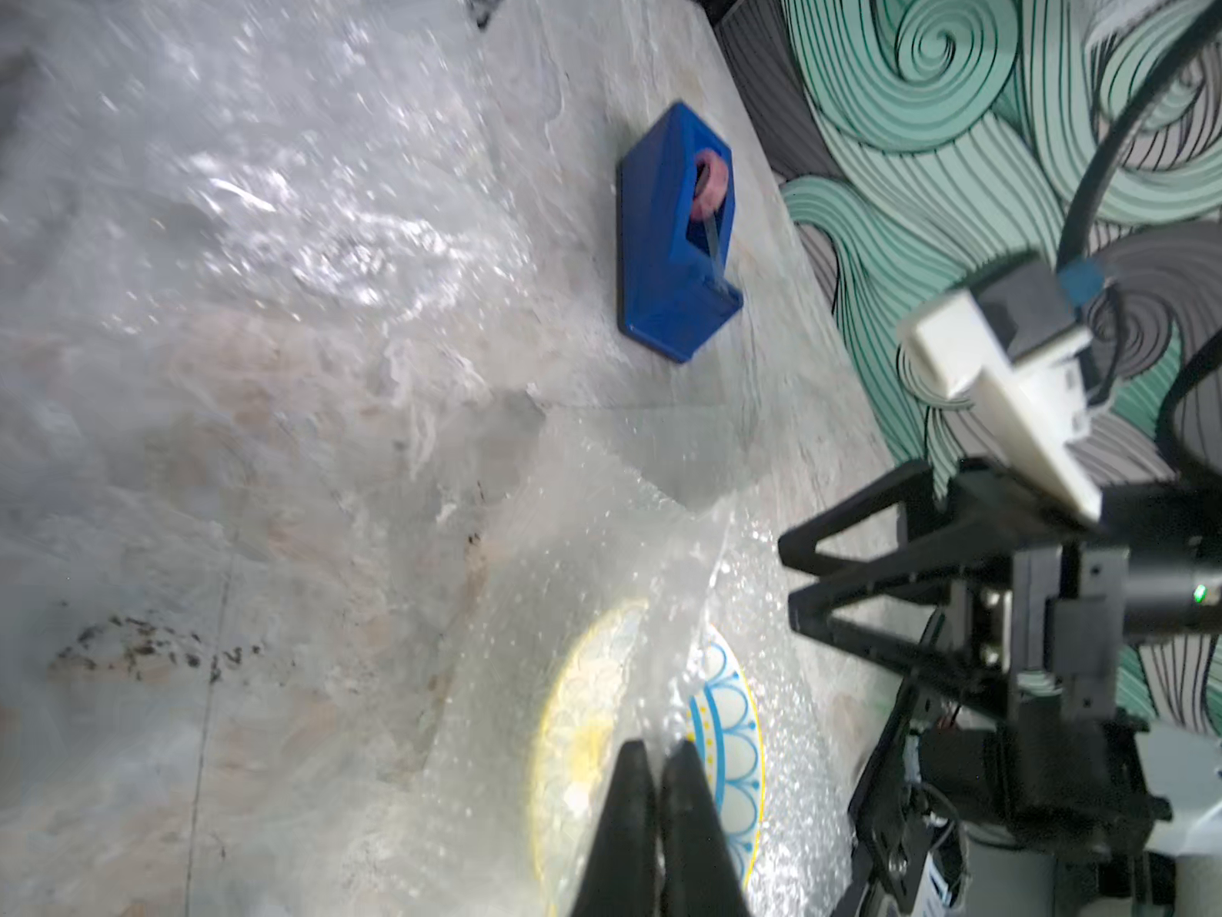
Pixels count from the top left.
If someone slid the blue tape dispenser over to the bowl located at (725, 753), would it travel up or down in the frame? down
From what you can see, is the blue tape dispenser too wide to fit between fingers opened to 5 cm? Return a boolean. True
